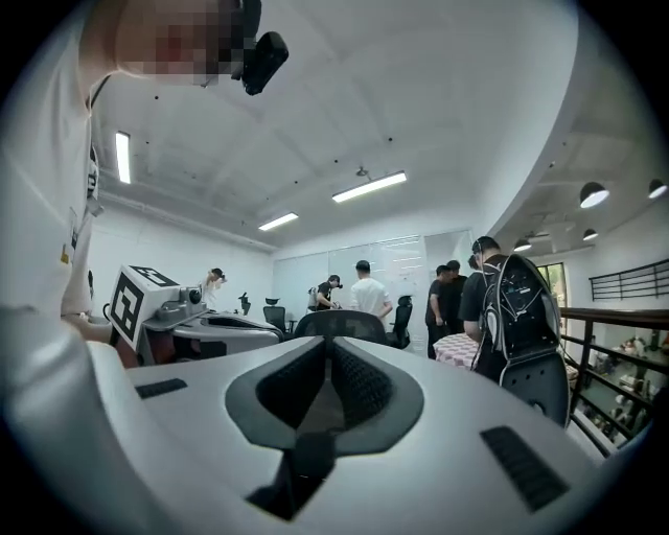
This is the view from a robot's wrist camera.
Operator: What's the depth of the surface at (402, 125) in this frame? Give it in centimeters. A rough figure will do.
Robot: 203 centimeters
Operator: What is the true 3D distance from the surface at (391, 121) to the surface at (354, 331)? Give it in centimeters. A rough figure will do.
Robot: 315 centimeters
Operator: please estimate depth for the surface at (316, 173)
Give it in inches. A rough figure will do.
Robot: 130 inches
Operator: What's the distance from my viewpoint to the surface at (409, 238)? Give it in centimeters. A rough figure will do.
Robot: 320 centimeters
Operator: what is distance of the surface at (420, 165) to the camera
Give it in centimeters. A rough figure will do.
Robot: 270 centimeters
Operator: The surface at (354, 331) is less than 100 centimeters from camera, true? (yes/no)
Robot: Yes
